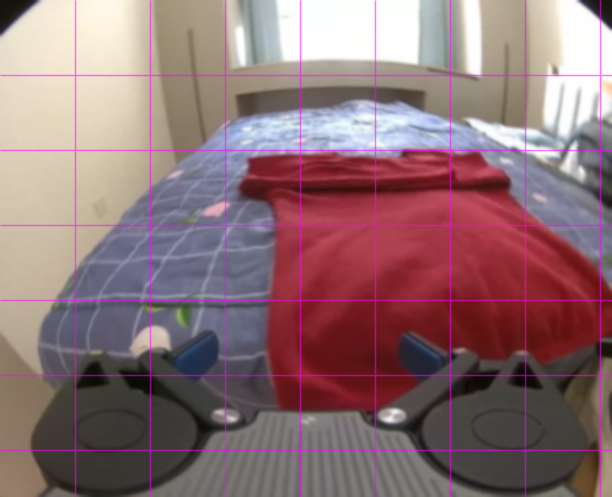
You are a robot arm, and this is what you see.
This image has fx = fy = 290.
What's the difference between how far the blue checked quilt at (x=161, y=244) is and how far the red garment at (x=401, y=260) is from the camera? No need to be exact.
7 cm
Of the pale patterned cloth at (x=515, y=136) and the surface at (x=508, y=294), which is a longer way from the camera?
The pale patterned cloth at (x=515, y=136)
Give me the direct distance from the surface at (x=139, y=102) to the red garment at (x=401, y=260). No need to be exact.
189 cm
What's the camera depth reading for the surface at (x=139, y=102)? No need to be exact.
134 cm
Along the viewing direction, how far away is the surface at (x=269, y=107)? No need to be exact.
188 cm
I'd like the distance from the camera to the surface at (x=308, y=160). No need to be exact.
49 cm
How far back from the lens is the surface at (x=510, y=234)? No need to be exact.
29 cm
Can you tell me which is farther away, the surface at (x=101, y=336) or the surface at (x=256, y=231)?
The surface at (x=256, y=231)
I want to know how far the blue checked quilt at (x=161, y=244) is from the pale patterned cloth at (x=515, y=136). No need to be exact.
151 cm
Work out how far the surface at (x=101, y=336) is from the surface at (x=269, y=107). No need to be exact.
208 cm
